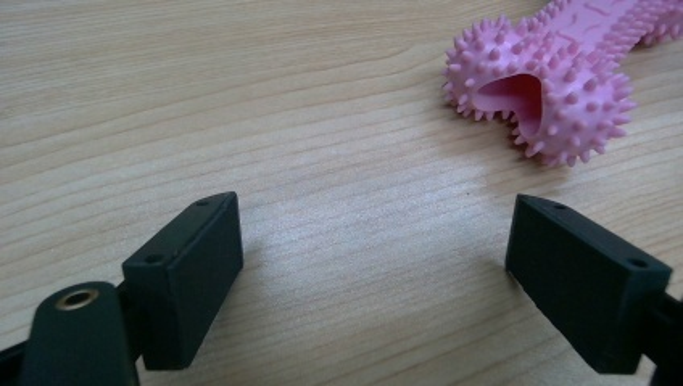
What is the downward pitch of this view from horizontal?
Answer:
63 deg
